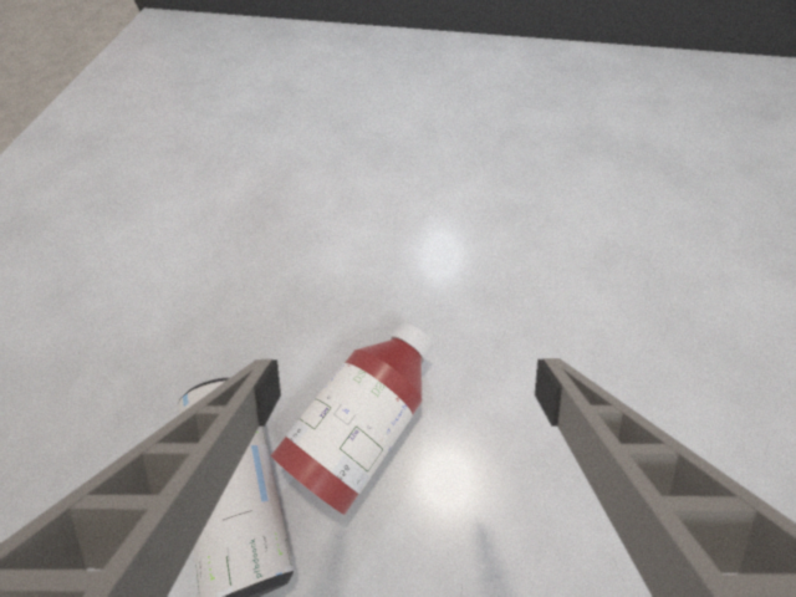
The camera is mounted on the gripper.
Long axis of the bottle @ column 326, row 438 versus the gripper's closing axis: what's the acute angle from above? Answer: about 55°
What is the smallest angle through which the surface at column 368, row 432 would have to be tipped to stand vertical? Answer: about 52°
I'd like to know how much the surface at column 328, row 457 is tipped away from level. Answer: about 17°
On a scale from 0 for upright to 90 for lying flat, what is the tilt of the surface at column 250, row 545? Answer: about 60°
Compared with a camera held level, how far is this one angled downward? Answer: about 60°
